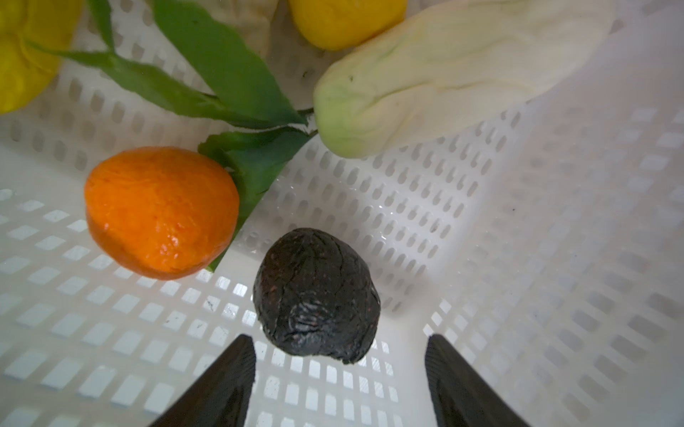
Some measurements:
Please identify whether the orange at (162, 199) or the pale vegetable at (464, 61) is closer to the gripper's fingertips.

The orange.

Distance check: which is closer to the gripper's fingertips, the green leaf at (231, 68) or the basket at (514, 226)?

The green leaf.

